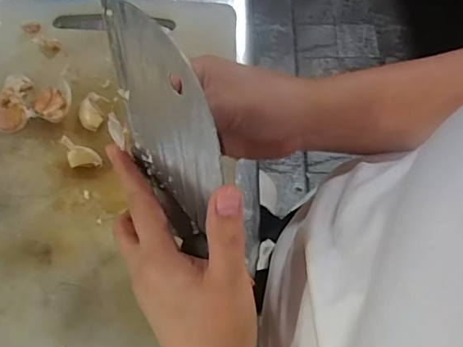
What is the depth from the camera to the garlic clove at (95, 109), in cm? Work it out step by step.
Edges: (93, 92), (93, 131)
True size parallel to the image plane ≈ 3.5 cm
Size in pixels = 131 − 92 = 39 px
Focal length ≈ 480 px
Distance from the camera = focal length × true size / size in pixels = 480 × 3.5 / 39 = 43.1 cm
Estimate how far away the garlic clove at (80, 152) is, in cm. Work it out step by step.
Edges: (61, 143), (103, 164)
True size parallel to the image plane ≈ 4.0 cm
Size in pixels = √((103 − 61)² + (164 − 143)²) = 47 px
Distance from the camera = focal length × true size / size in pixels = 480 × 4.0 / 47 = 40.9 cm
